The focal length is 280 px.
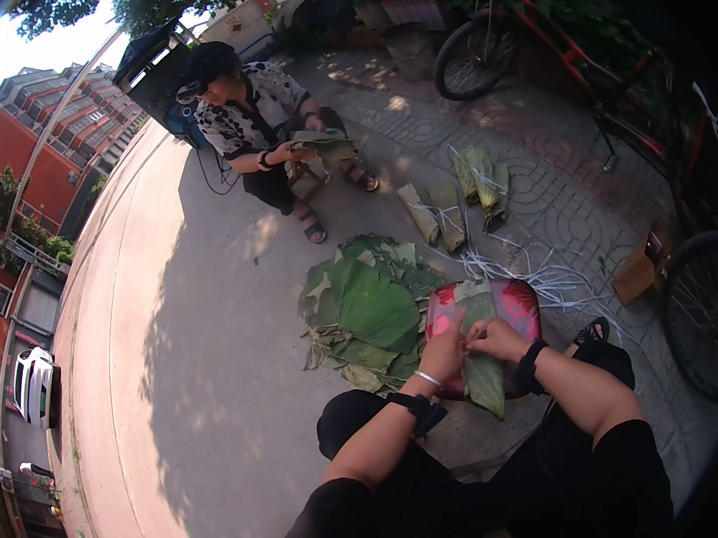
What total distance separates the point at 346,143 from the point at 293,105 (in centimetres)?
41.7

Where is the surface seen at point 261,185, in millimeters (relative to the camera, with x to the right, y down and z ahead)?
(-383, -339, 1016)

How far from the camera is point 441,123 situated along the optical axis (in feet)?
4.089

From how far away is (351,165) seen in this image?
1386mm

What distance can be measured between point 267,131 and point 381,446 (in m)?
1.112

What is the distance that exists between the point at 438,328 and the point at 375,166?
998 mm

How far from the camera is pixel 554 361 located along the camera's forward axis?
0.359 m

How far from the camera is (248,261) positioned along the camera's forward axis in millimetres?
1458

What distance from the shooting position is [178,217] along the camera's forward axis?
2.185m

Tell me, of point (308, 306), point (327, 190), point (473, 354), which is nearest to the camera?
point (473, 354)

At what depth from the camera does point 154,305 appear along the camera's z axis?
1742mm

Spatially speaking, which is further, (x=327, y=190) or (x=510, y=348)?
(x=327, y=190)

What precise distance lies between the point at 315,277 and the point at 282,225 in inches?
19.87

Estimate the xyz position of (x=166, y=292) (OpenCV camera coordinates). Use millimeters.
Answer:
(-1465, 177, 1735)

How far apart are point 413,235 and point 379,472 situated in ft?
3.077

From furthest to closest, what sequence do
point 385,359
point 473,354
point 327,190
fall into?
point 327,190
point 385,359
point 473,354

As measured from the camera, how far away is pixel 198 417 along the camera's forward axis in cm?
114.1

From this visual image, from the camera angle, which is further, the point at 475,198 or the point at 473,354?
the point at 475,198

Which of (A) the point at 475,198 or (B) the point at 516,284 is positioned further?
(A) the point at 475,198

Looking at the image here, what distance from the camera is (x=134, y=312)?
1.868 meters

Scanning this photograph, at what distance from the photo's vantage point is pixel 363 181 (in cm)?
133.7

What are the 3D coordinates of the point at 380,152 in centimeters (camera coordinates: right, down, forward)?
(11.9, -60.6, 134.4)

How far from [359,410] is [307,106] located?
1040mm
